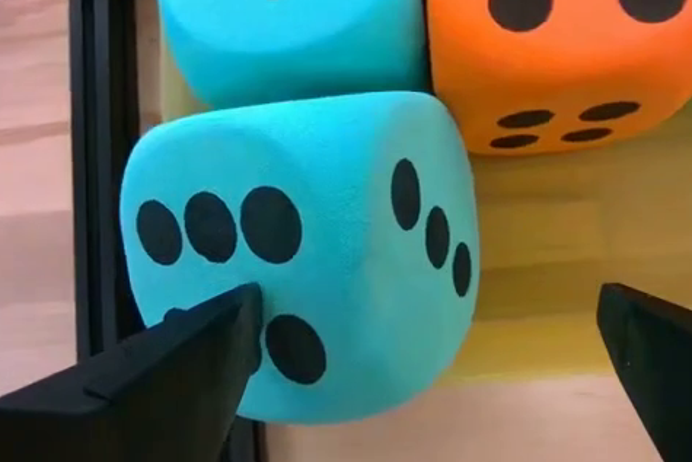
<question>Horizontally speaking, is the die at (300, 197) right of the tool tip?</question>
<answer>no</answer>
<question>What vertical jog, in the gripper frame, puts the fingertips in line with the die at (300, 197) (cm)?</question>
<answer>2.5 cm up</answer>
